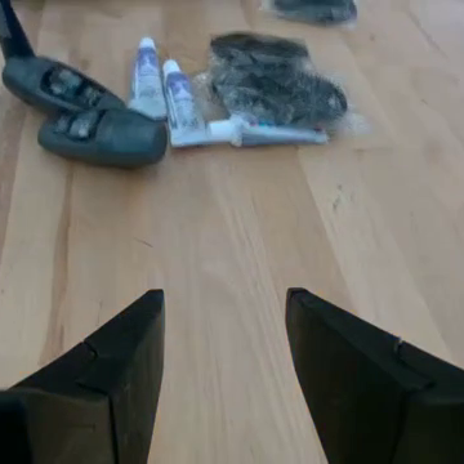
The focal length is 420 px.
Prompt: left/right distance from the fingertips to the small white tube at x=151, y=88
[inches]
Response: 1.6 in to the left

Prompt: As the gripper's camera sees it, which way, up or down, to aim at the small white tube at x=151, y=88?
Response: up

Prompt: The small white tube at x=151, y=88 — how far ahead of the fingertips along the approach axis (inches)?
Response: 12.0 in

